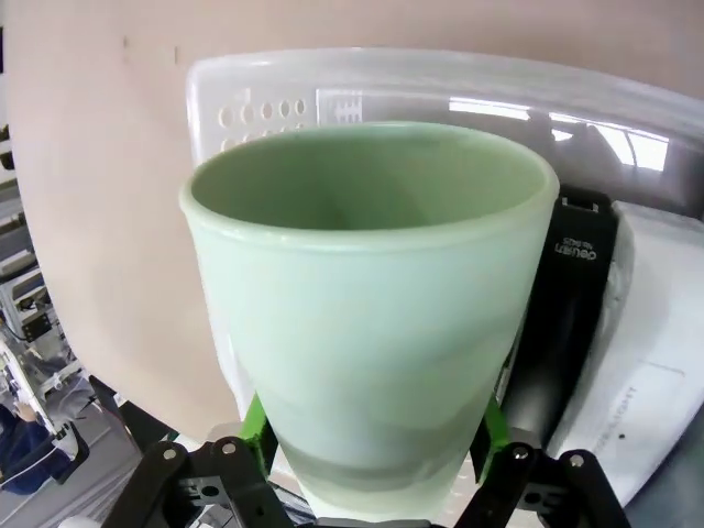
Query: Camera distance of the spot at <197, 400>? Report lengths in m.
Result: roughly 0.374 m
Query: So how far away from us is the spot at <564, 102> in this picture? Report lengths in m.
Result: roughly 0.137 m
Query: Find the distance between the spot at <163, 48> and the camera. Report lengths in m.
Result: roughly 0.210 m
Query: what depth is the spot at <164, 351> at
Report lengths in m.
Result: roughly 0.362 m
